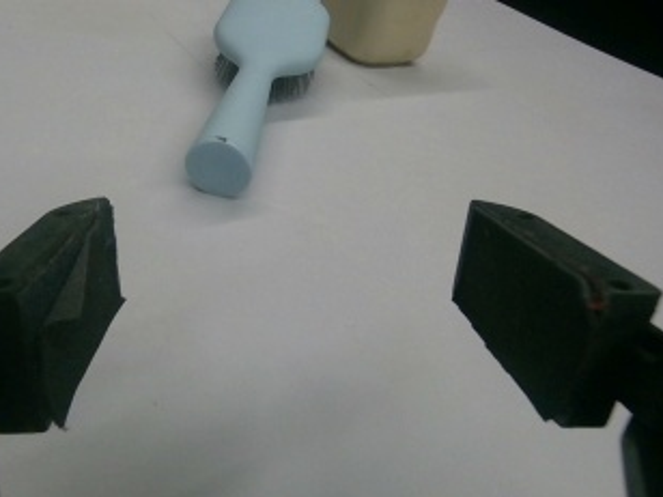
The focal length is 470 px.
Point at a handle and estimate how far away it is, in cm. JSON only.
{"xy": [224, 149], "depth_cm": 20.1}
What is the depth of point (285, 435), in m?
0.141
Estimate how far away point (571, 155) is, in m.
0.330
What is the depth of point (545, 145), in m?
0.334
